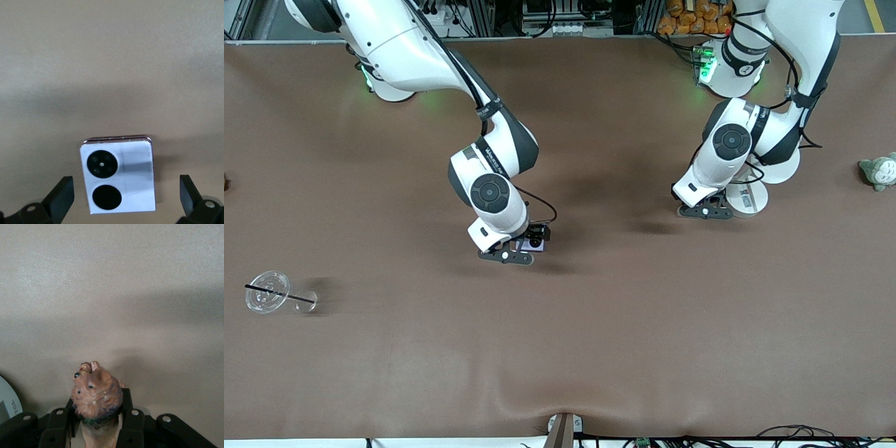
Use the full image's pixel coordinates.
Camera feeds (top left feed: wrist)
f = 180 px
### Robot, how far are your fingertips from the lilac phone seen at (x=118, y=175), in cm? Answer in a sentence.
The lilac phone seen at (x=118, y=175) sits 2.1cm from the gripper's fingertips.

